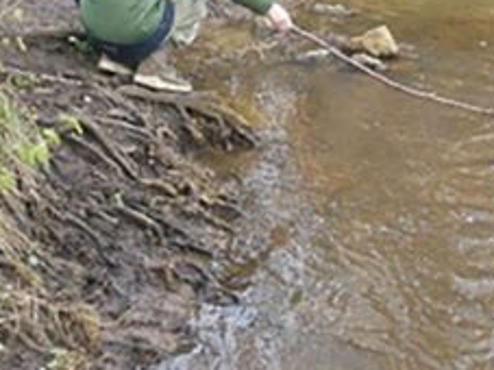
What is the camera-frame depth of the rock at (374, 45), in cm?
726.6
